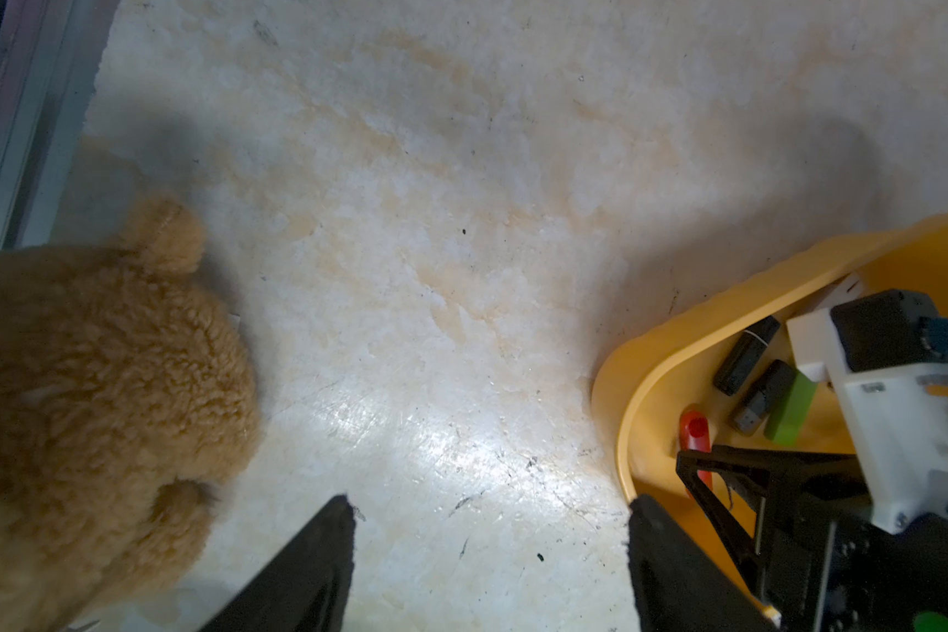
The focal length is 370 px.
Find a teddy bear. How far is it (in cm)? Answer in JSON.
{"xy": [101, 372], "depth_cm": 13.6}
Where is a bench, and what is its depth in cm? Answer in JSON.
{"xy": [443, 257], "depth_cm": 22.2}
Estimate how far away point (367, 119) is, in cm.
20.7
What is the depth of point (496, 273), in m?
0.228
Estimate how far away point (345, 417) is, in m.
0.227
